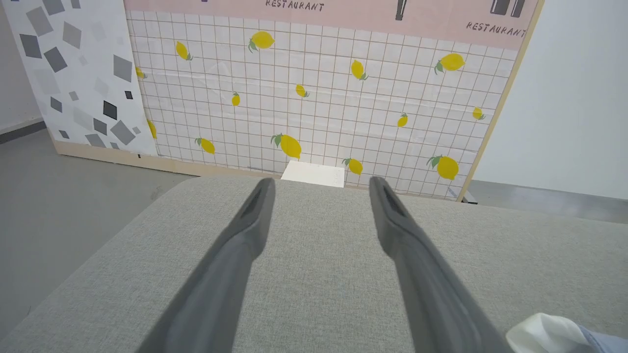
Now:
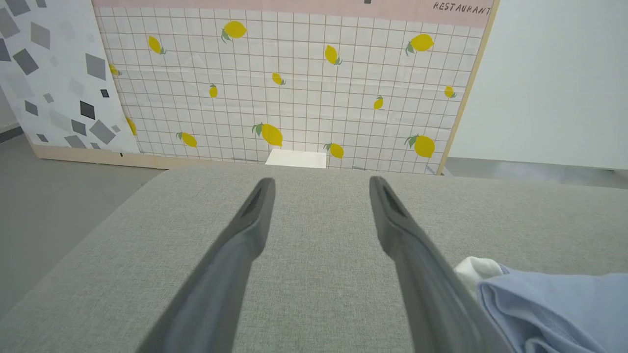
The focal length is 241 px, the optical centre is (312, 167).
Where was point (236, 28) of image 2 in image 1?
[263, 38]
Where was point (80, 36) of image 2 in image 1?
[110, 38]
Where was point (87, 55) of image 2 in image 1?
[115, 56]
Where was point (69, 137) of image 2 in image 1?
[90, 135]
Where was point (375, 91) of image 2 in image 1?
[400, 108]
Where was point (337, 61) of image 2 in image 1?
[363, 76]
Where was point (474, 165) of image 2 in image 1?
[496, 190]
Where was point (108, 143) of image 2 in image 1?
[127, 144]
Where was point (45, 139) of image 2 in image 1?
[66, 136]
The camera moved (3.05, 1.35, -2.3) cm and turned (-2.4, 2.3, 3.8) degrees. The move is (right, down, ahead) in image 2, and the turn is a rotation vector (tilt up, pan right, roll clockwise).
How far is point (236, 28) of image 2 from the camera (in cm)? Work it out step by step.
Match in image 1: (263, 38)
Lens distortion: small
With the camera's turn undone = (263, 38) rotated by (2.4, -2.3, -3.8) degrees = (242, 27)
Parallax in x = 242 - 236 = 6 px, too small to triangulate
Depth ≈ 76.0 cm
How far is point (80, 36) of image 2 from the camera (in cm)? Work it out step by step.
Match in image 1: (110, 38)
Lens distortion: too large to triangulate
Depth ≈ 78.5 cm
